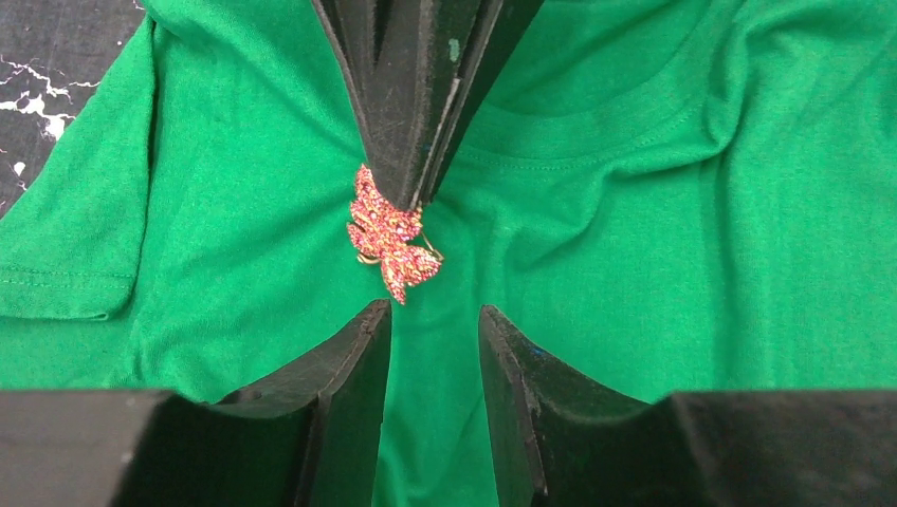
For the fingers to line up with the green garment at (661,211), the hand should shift 9 cm right.
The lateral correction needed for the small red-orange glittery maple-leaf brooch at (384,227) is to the left.
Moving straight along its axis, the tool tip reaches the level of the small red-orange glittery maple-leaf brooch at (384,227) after 2 cm.
